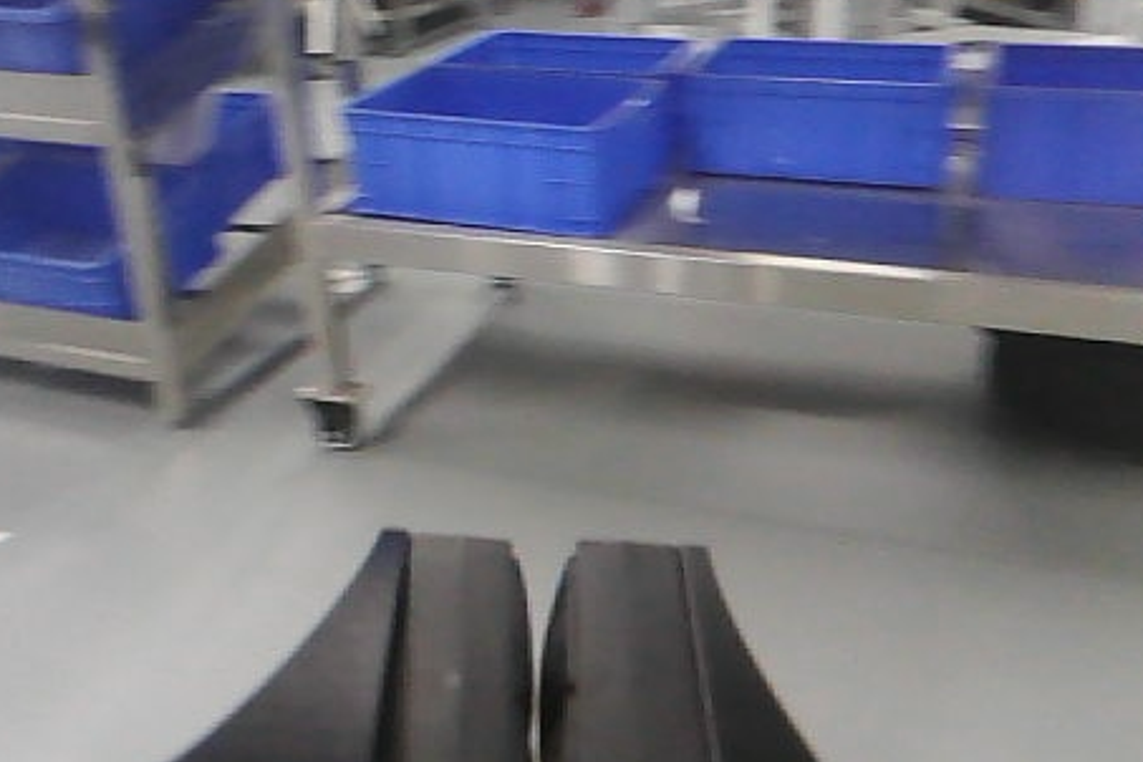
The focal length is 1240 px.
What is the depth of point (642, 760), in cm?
9.0
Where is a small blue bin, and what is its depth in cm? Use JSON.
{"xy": [778, 109], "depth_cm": 177.7}
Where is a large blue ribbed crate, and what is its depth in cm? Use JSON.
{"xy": [538, 152], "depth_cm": 169.6}
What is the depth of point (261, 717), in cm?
9.2
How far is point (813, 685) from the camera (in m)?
1.474
